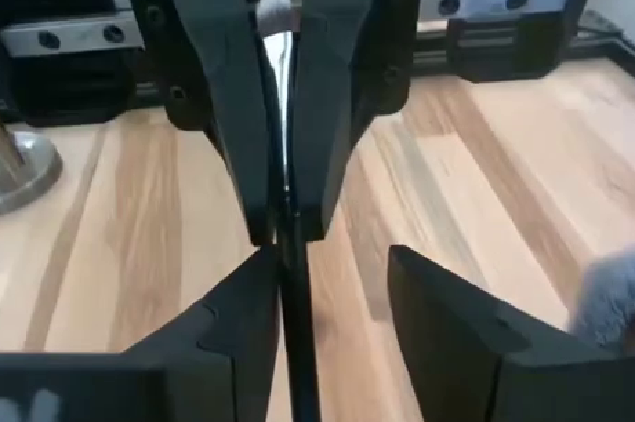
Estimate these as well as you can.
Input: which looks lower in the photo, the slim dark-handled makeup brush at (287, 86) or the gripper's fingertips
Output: The gripper's fingertips
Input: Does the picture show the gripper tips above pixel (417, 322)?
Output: Yes
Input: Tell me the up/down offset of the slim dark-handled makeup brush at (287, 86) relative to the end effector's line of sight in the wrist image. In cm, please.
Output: Up: 4.0 centimetres
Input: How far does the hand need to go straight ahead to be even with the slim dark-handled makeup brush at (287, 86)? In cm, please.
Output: About 0.8 centimetres
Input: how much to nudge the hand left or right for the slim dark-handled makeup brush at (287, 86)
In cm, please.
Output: Left: 1.2 centimetres
